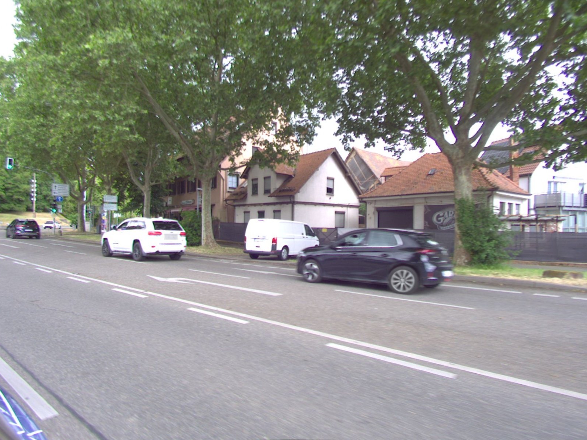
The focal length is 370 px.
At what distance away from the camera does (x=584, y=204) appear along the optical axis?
101 feet

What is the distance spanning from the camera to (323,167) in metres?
28.2

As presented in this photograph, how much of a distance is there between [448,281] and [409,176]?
21.1 m

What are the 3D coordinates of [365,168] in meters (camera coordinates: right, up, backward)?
(7.54, 5.28, -38.42)

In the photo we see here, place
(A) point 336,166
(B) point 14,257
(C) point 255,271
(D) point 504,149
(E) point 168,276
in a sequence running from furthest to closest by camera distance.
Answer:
(A) point 336,166, (B) point 14,257, (D) point 504,149, (C) point 255,271, (E) point 168,276

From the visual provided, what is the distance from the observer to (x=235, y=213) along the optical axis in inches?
1252

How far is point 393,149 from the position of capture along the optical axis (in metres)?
17.8

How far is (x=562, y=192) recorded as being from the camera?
3018 cm

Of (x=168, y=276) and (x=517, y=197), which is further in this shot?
(x=517, y=197)

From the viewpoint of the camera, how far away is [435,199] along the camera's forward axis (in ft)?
79.0

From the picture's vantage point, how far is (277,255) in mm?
16671

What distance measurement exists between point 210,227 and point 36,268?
11160 millimetres

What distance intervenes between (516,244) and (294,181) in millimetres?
16530

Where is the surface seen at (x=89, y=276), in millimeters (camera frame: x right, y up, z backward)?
(-5722, -1546, -10285)

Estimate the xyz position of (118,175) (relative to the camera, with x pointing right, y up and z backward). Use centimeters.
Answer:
(-1581, 391, -3303)

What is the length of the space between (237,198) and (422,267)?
24.1m

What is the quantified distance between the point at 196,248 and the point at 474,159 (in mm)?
11249

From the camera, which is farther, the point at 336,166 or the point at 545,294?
the point at 336,166

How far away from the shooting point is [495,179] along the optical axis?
75.8ft

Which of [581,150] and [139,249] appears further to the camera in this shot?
[581,150]

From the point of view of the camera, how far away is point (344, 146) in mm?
18913

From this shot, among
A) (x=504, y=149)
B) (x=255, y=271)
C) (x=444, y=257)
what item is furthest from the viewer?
(x=504, y=149)

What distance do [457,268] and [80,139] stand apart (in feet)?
82.8
